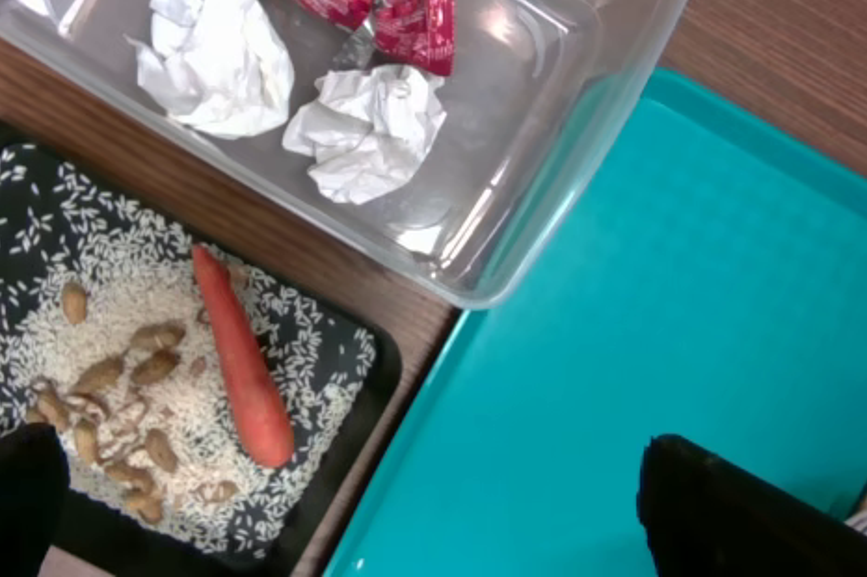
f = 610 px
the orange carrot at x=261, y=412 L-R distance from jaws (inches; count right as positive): -2.0
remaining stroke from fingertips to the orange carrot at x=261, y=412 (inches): 7.2
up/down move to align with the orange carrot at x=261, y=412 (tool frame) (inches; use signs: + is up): -6.1
